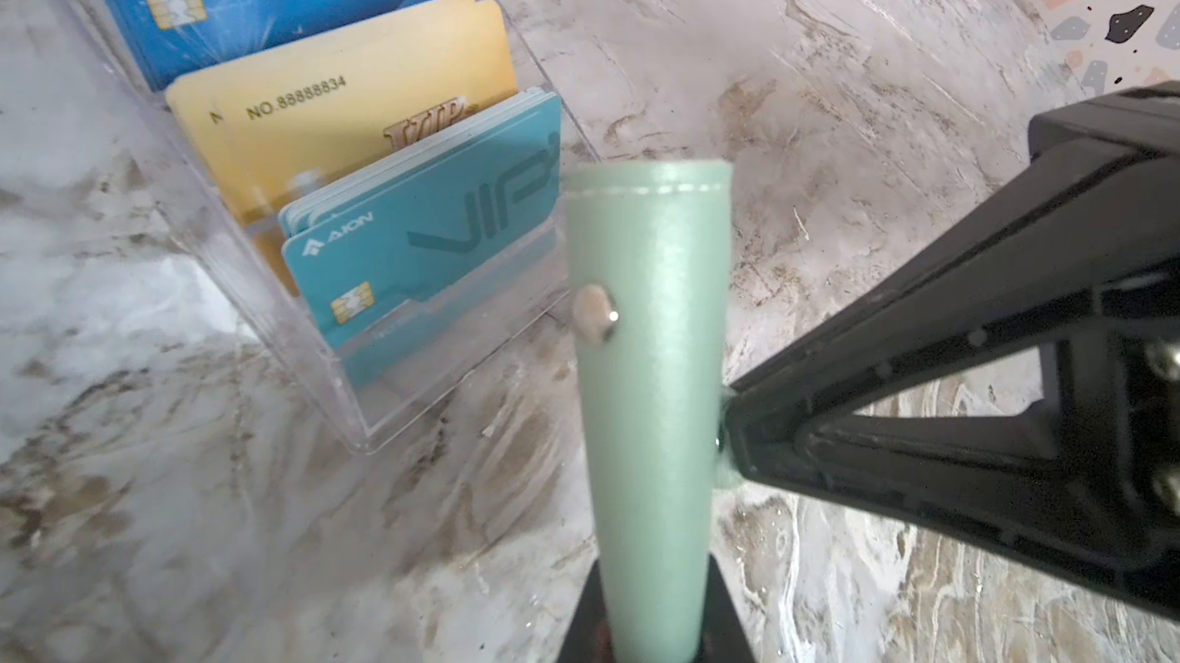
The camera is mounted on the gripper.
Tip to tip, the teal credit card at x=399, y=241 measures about 9 cm.
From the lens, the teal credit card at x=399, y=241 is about 16 cm away.
